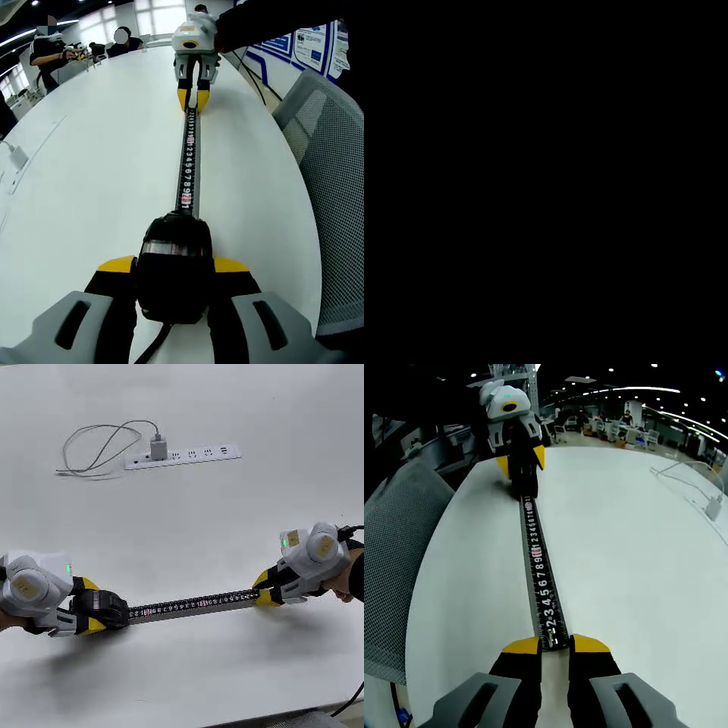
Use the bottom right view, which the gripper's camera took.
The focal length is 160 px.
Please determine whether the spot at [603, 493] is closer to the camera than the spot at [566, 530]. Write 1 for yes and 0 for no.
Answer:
0
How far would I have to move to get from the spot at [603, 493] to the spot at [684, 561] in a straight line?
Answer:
It comes to 18.7 cm.
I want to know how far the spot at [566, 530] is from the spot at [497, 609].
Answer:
Just about 13.0 cm.
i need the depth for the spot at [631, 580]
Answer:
That's 15.4 cm.
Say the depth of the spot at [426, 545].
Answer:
Its depth is about 25.5 cm.
